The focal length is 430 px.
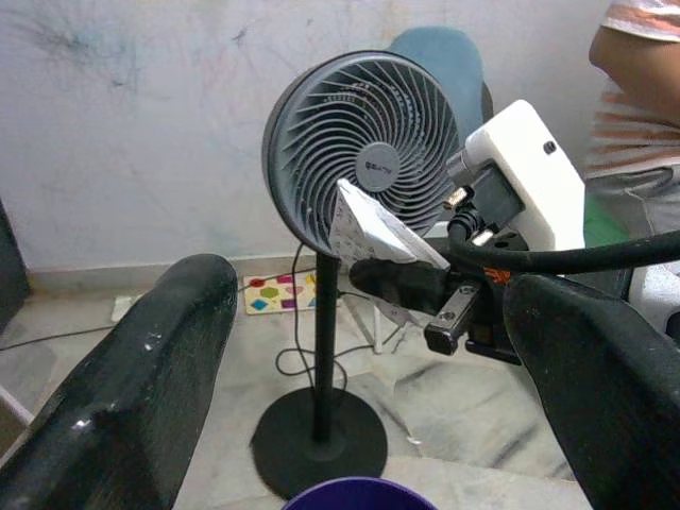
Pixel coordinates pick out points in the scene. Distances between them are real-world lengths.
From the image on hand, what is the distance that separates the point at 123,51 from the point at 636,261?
119.9 cm

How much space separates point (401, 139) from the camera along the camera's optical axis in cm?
54.0

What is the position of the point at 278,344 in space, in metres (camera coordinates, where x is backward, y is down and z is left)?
(-1.155, 0.238, 0.168)

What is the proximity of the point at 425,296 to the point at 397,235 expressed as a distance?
0.112 ft

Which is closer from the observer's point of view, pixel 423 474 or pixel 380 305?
pixel 380 305

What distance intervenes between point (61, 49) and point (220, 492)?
102.7 centimetres

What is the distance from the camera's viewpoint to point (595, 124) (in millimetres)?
885

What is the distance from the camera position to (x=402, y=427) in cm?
97.2

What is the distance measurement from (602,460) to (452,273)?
131mm

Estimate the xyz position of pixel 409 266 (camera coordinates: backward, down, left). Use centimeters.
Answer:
(-21.2, 0.5, -3.3)

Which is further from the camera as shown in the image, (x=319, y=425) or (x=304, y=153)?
(x=319, y=425)

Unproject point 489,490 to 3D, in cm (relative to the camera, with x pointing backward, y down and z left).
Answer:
(-87.2, 47.5, -29.9)

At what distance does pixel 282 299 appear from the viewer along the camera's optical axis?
1.316 meters

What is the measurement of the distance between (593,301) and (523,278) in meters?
0.022

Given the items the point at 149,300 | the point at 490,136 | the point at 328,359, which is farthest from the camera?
the point at 328,359

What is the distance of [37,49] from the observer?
3.208 feet

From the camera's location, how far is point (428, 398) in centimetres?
104.5

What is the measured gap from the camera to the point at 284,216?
52.1 centimetres

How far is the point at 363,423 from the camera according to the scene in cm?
95.2

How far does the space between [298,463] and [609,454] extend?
2.923 feet

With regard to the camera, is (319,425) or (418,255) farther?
(319,425)

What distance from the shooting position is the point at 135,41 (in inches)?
40.28

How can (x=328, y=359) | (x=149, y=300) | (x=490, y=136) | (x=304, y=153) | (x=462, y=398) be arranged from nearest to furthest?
(x=149, y=300) → (x=490, y=136) → (x=304, y=153) → (x=328, y=359) → (x=462, y=398)
